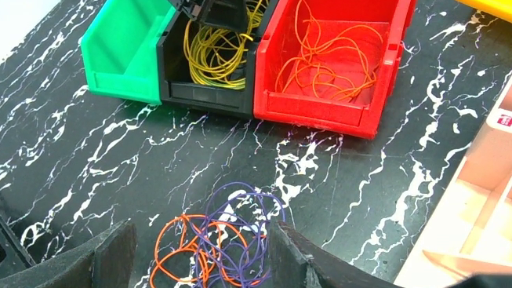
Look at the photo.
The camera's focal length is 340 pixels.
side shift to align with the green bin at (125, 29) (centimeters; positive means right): -11.7
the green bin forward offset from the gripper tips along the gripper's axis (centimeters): 39.6
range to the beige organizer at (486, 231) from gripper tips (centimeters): 19.5
